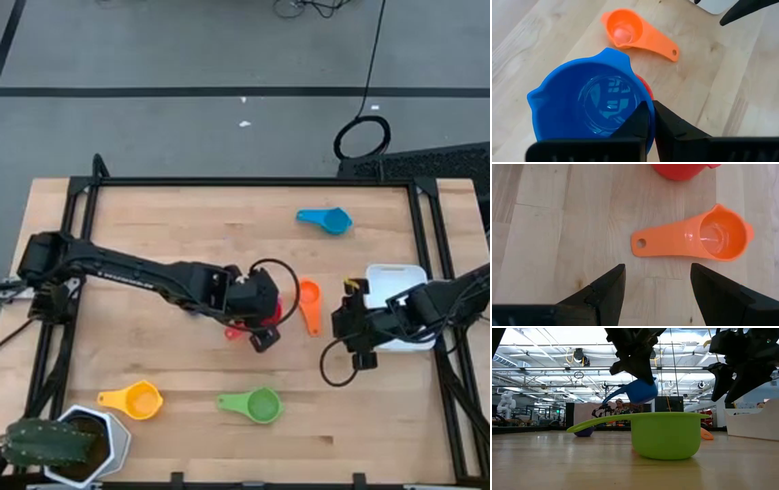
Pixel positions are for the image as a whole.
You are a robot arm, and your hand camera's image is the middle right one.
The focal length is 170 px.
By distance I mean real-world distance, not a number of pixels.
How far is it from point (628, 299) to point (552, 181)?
152 mm

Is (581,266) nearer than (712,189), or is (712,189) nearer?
(581,266)

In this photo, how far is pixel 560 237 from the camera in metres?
0.18

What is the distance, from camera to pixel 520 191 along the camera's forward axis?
175mm

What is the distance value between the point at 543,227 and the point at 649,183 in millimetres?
129

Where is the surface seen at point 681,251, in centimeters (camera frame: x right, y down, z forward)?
(4.9, 0.7, 17.4)

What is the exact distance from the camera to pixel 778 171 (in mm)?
251

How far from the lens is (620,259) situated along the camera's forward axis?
184mm

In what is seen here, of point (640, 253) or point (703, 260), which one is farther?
point (703, 260)

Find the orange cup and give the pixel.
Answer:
(702,240)

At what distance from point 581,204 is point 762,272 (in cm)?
24.7

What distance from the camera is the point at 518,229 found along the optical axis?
0.17 m

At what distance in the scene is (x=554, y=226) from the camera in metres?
0.18

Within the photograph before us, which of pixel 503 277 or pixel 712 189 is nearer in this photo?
pixel 503 277

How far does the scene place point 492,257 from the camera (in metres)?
0.16

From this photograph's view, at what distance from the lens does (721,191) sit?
0.734 ft

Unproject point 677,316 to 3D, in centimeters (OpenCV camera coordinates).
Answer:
(4.7, 8.0, 18.7)

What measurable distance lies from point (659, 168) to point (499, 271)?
19.5cm
